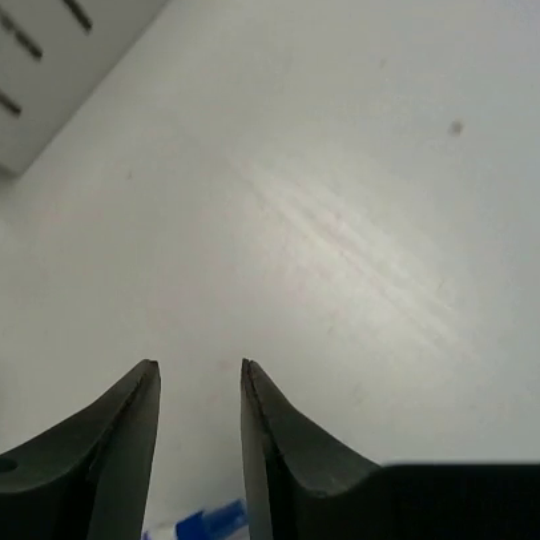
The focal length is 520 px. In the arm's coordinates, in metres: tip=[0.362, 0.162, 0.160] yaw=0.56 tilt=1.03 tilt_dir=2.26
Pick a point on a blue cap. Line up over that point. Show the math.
Blue cap: pixel (204, 532)
Going straight down, the gripper lands at: (264, 377)
Gap right in the picture ≈ -0.028 m
Gap up in the picture ≈ -0.079 m
Picture right, in the arm's axes = (cos(yaw), sin(yaw)) = (cos(0.56), sin(0.56)) = (0.847, 0.531)
Picture up, in the arm's axes = (-sin(yaw), cos(yaw)) = (-0.531, 0.847)
Move = gap right × picture right + gap up × picture up = -0.028 × (0.847, 0.531) + (-0.079) × (-0.531, 0.847) = (0.018, -0.082) m
Target = tip + move = (0.362, 0.162) + (0.018, -0.082) = (0.380, 0.080) m
Distance to move = √(0.018² + (-0.082)²) = 0.084 m
Lined up before moving (within 0.02 m)? 0.084 ≥ 0.02, so no
